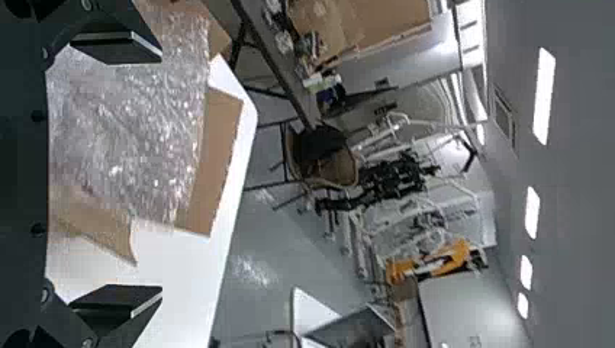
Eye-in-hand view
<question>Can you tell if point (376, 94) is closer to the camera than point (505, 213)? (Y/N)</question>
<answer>Y.</answer>
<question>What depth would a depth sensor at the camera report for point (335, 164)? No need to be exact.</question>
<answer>Roughly 2.3 metres from the viewpoint.</answer>
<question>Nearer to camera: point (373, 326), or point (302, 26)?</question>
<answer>Point (373, 326), by the look of it.</answer>
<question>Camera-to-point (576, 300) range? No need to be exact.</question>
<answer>Roughly 4.5 metres.</answer>
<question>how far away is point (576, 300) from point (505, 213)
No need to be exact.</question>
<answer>I get 2.5 metres.</answer>
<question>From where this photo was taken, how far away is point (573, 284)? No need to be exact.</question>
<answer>I'd say 4.4 metres.</answer>
